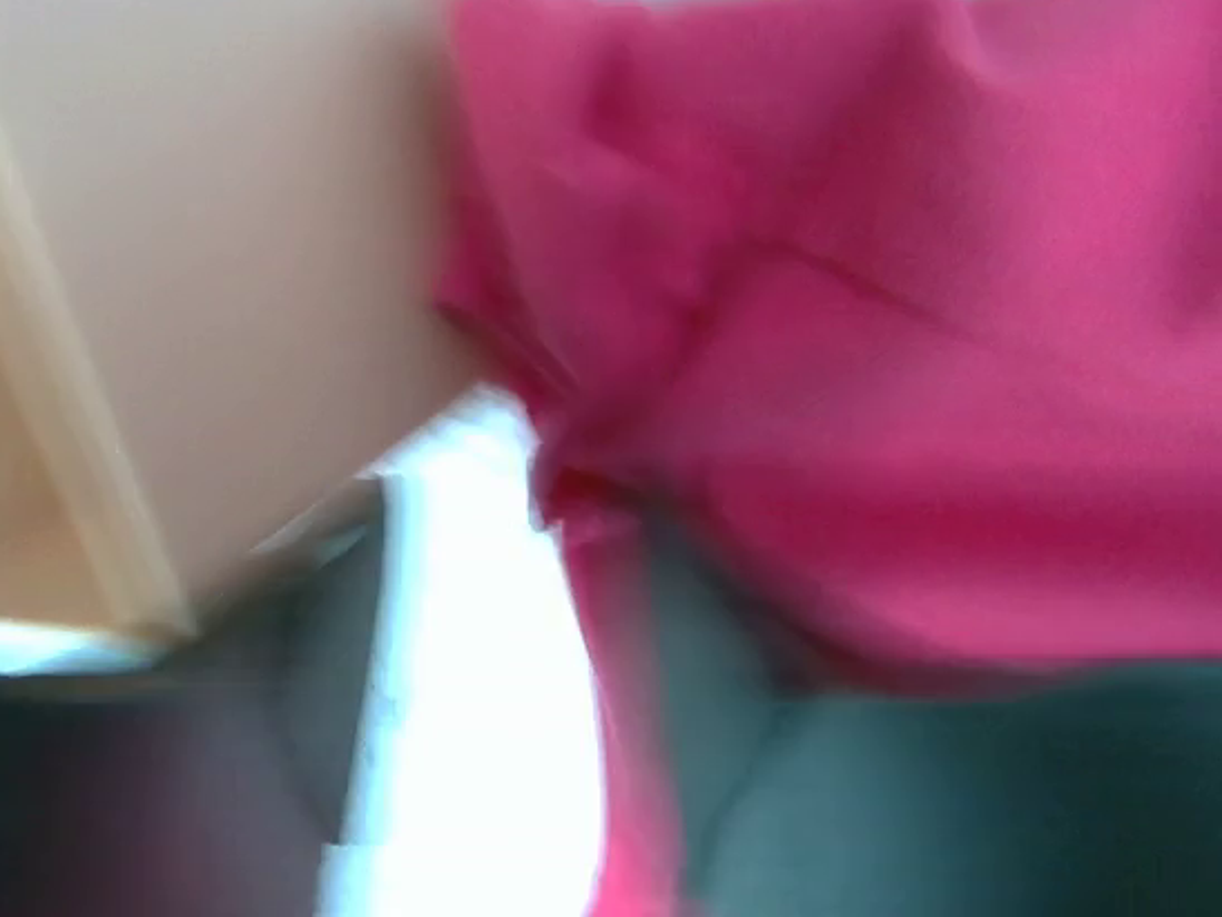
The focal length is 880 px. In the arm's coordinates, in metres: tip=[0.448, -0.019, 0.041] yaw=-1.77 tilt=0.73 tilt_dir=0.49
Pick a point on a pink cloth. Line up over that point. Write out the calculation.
Pink cloth: at (844, 268)
Where the gripper would land: (534, 476)
Offset right in the image ≈ 0.048 m
Offset up in the image ≈ 0.042 m
Image right, in the arm's axes = (cos(yaw), sin(yaw)) = (cos(-1.77), sin(-1.77)) = (-0.198, -0.980)
Image up, in the arm's axes = (-sin(yaw), cos(yaw)) = (0.980, -0.198)
Move = offset right × image right + offset up × image up = 0.048 × (-0.198, -0.980) + 0.042 × (0.980, -0.198) = (0.032, -0.055) m
Goal = tip + move = (0.448, -0.019) + (0.032, -0.055) = (0.480, -0.074) m
Distance to move = √(0.032² + (-0.055)²) = 0.064 m
Already lined up (within 0.02 m)? 0.064 ≥ 0.02, so no
